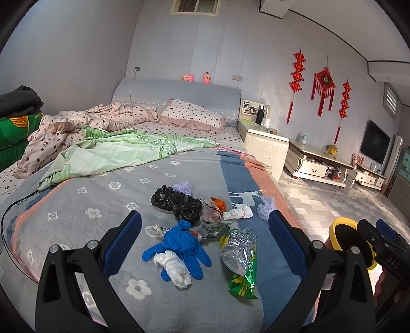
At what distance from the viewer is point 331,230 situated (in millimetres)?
359

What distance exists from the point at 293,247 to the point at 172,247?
0.858ft

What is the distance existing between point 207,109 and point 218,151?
1259 millimetres

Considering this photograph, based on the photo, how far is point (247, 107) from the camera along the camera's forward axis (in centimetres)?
215.4

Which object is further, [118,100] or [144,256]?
[118,100]

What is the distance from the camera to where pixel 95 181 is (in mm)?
480

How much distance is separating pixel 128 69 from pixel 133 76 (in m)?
0.192

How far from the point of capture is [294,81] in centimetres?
207.5

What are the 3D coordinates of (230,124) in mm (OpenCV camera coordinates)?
(332, -580, 2082)

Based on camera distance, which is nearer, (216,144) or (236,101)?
(216,144)

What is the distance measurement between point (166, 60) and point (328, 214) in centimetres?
319.3

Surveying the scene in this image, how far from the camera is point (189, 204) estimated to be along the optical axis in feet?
1.334

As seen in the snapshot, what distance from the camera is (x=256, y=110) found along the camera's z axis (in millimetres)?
2135

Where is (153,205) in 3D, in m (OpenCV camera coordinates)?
(-0.155, 0.116, 0.439)

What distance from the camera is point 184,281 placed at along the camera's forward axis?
0.710 ft

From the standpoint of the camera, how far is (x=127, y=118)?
150.2cm

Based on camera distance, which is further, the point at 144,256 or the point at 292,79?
the point at 292,79
